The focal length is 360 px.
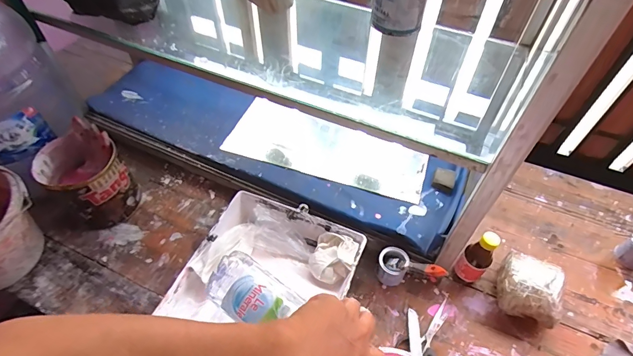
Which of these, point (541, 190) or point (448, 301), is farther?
point (541, 190)

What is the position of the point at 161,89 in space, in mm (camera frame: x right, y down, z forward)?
(-443, -254, 1037)

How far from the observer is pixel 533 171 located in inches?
36.05

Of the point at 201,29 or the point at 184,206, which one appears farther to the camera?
the point at 201,29

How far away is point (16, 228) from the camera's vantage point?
0.670m

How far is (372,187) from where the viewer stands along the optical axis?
1142 millimetres

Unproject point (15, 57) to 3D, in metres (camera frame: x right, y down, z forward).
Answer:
(-0.540, -0.216, 0.654)

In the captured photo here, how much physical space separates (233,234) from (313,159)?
0.522 m

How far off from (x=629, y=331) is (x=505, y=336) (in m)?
0.235

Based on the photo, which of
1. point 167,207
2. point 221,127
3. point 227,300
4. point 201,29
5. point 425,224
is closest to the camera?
point 227,300

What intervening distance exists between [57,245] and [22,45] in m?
0.408

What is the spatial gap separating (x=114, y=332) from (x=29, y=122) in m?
0.638

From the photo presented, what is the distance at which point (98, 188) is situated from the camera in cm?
71.2

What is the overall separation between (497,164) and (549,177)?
55.4 cm

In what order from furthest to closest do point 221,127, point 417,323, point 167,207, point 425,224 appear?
point 221,127
point 167,207
point 425,224
point 417,323

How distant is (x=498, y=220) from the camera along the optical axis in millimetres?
815

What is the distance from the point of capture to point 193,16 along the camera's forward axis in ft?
5.278

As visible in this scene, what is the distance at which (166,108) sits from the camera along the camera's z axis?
1.006m

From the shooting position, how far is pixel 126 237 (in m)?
0.793

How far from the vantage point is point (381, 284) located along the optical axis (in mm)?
734

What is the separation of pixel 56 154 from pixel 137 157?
0.175 meters

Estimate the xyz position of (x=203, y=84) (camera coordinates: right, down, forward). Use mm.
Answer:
(-321, -264, 1031)

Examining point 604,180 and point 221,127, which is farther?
point 604,180
